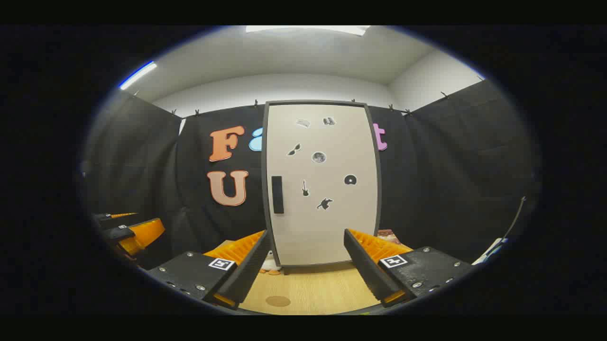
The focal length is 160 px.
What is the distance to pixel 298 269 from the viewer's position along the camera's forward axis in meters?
0.589

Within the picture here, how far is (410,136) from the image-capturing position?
113.1 cm

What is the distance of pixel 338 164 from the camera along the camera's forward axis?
1.603 ft

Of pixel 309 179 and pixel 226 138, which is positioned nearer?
pixel 309 179

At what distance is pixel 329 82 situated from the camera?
1.618 meters

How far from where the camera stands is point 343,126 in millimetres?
505

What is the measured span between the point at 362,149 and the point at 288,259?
1.776 feet

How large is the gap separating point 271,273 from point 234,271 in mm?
672

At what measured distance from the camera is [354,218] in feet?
1.580

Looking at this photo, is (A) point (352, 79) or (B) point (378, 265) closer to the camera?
(B) point (378, 265)

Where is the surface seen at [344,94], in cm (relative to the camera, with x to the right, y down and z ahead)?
(51.6, -115.7, 161.0)

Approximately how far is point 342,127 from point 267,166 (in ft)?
0.995

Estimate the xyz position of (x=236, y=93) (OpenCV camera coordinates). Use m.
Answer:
(-0.799, -1.085, 1.396)

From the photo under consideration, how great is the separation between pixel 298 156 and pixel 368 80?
220.5 centimetres

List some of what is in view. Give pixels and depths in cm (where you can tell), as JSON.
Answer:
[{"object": "tall cabinet", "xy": [322, 184], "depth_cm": 48.2}, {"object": "coaster", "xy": [278, 300]}, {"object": "dark handle", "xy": [278, 194], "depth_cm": 45.6}]

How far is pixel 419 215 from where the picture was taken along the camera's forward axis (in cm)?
103.0

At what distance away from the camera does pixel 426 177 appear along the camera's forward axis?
1012 mm

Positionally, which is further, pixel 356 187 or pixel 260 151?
pixel 260 151
